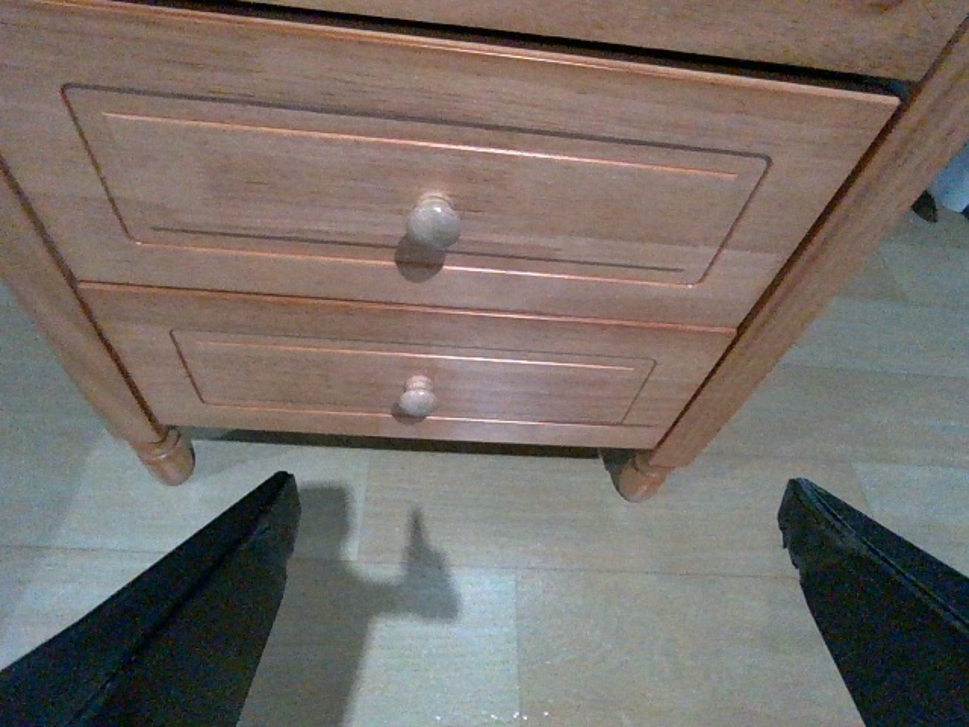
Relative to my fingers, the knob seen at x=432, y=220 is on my left.
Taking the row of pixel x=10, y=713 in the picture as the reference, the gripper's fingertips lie above it.
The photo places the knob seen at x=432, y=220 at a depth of 25.7 centimeters.
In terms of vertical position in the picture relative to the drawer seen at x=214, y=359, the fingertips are further down.
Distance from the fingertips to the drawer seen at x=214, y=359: 31.6 centimeters.
